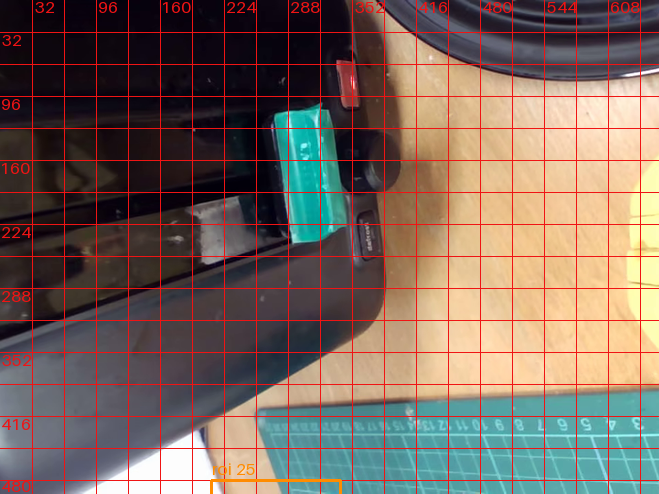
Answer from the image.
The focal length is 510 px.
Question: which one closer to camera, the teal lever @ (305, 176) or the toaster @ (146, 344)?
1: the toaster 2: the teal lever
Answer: 1

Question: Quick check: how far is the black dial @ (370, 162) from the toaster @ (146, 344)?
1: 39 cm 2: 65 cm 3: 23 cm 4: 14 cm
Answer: 4

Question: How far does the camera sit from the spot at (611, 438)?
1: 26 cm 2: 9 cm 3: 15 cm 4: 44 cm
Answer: 1

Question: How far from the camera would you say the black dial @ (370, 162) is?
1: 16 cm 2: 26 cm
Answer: 2

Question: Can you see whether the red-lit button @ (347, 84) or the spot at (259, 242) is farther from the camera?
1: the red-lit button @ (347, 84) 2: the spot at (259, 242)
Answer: 1

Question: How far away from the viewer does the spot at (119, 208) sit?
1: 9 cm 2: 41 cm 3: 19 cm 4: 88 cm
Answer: 3

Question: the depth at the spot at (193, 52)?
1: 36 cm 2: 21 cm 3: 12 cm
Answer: 2

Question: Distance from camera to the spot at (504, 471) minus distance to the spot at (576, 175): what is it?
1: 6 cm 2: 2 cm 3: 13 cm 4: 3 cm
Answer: 1

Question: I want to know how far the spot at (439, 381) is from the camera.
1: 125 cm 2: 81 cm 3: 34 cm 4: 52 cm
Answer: 3

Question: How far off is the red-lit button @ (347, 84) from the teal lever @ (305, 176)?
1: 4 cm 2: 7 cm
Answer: 2

